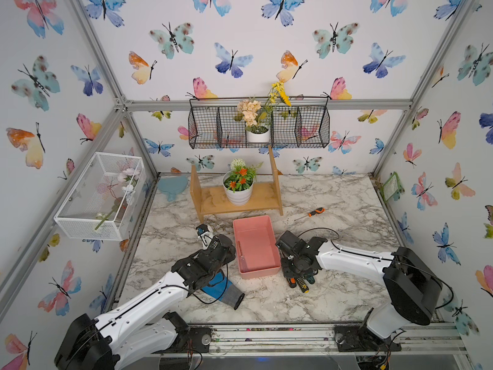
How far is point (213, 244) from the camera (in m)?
0.61
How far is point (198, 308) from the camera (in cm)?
82.1
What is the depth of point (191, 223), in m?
1.04
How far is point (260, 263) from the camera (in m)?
0.92
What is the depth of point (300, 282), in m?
0.85
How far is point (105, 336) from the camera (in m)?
0.41
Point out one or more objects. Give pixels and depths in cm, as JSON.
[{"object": "artificial white flower stem", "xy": [128, 198], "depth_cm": 71.0}, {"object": "white pot orange flowers", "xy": [238, 182], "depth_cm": 90.0}, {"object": "wooden desktop shelf", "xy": [209, 199], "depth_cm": 103.5}]
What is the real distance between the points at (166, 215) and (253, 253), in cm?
44.2
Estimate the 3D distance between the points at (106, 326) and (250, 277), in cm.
53.5
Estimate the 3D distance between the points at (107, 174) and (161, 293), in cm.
52.6
